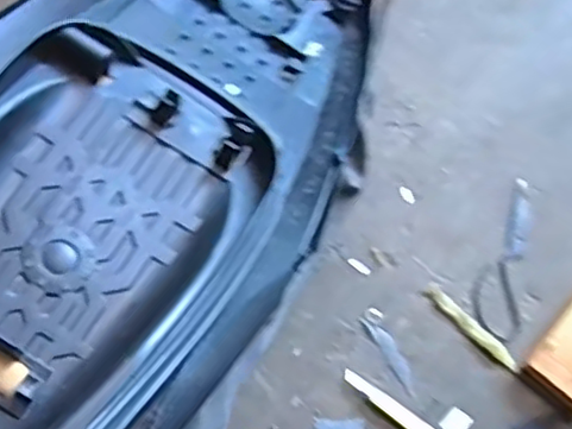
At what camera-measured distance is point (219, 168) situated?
0.531 metres

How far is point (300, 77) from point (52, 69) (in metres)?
0.236

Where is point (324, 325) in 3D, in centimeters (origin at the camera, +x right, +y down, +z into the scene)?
(4.2, 12.5, 84.3)

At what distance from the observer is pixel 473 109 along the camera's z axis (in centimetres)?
92.5

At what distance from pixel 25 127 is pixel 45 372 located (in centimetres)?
16.4

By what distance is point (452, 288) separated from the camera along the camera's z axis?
860 millimetres

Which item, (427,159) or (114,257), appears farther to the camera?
(427,159)

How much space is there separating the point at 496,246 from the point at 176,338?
1.729ft

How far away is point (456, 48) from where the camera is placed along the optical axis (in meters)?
0.940

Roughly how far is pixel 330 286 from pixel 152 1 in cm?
37.2

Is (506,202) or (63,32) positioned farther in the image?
(506,202)

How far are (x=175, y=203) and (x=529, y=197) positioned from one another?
0.517 m

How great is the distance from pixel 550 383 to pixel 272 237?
17.02 inches

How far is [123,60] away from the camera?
555mm

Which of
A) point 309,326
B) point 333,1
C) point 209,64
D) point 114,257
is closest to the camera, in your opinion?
point 114,257

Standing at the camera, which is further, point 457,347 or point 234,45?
point 457,347

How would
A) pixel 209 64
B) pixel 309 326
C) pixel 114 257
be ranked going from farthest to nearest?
pixel 309 326 → pixel 209 64 → pixel 114 257

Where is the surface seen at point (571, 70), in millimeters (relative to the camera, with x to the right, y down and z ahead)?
(335, -168, 941)

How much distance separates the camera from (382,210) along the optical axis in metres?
0.883

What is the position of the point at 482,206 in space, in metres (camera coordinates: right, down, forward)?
(0.224, -0.008, 0.895)

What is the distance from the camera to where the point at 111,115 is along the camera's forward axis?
528mm

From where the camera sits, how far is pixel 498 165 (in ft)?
2.977

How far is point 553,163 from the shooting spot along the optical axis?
2.993 ft
